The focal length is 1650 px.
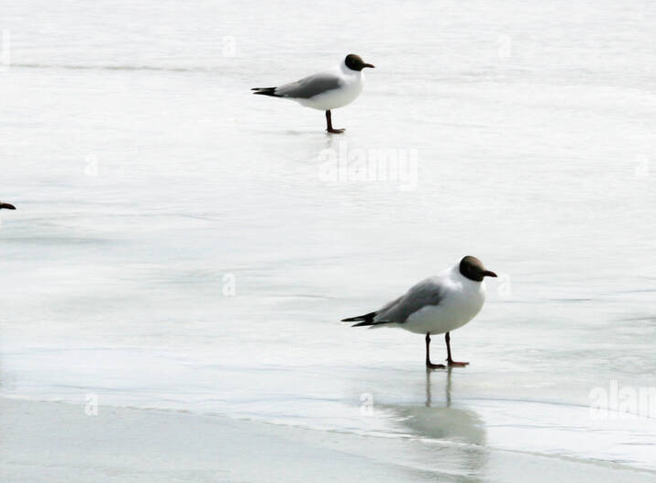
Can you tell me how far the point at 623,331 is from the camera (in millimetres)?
8687

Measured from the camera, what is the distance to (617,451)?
6.92 meters

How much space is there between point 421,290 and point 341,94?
7.23 m

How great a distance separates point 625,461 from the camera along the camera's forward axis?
6.80 metres

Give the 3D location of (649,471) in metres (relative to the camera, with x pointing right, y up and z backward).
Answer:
(1.30, -0.93, -6.69)

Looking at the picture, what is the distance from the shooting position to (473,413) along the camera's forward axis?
7460 mm

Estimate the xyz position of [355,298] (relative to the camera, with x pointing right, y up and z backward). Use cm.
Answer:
(16, -32, -935)

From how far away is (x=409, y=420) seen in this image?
7.40 m

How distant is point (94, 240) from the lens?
425 inches

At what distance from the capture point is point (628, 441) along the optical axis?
7.03 meters

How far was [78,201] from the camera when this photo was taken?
11.9m

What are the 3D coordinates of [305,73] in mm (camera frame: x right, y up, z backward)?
(-244, 1868, -18338)

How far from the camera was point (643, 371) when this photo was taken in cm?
795
